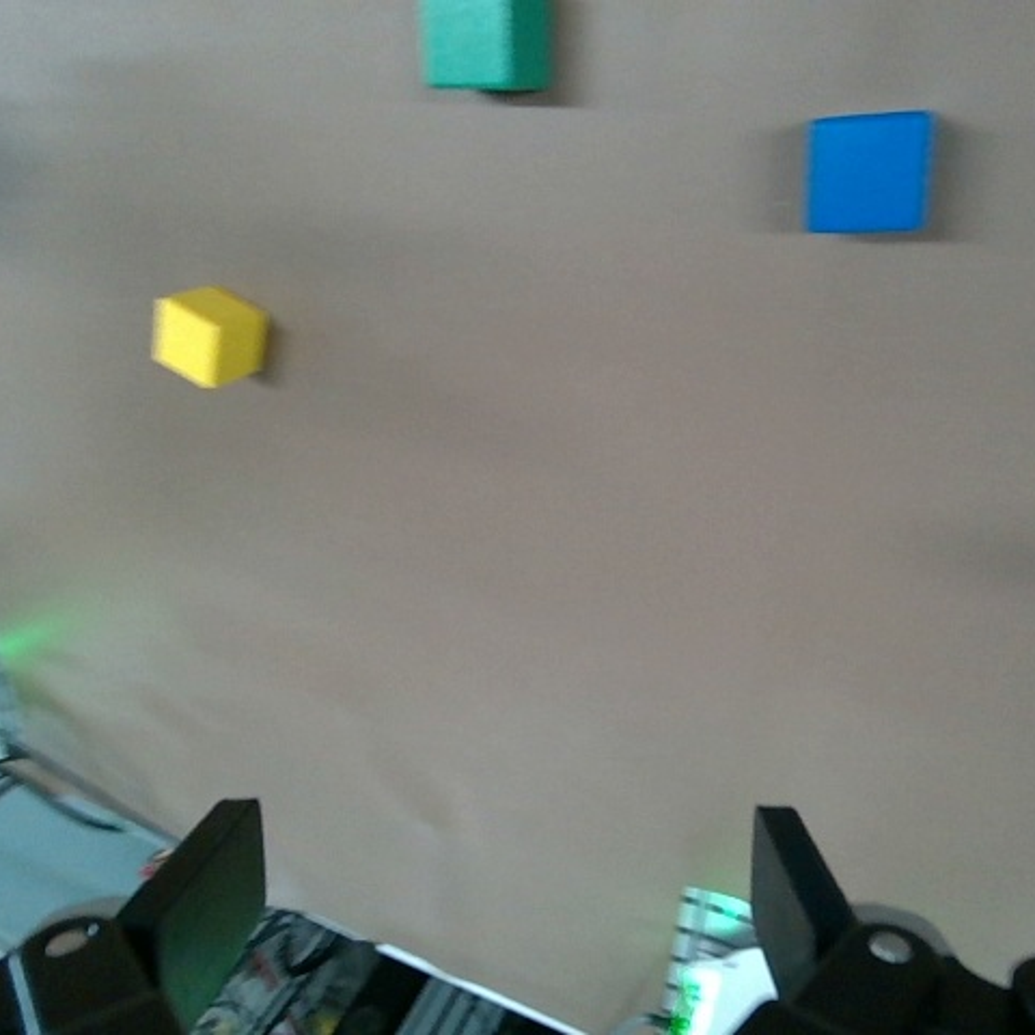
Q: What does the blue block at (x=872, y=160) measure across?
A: About 0.052 meters
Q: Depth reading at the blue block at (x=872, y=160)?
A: About 0.368 meters
